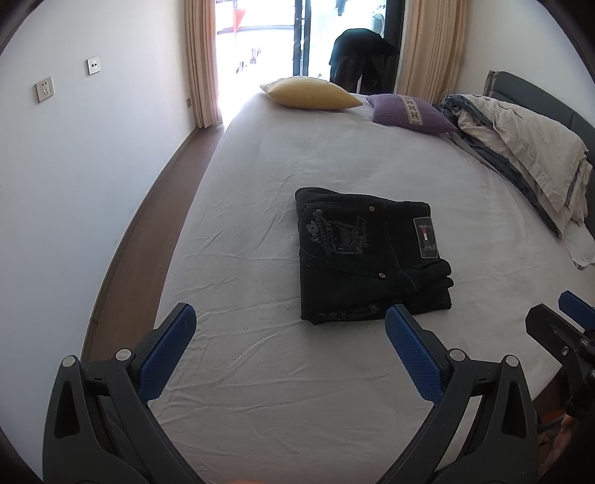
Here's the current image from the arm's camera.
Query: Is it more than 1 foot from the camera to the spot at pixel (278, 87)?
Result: yes
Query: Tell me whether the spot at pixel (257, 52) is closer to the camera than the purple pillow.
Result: no
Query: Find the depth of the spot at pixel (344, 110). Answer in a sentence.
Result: The range from the camera to the spot at pixel (344, 110) is 2.9 feet.
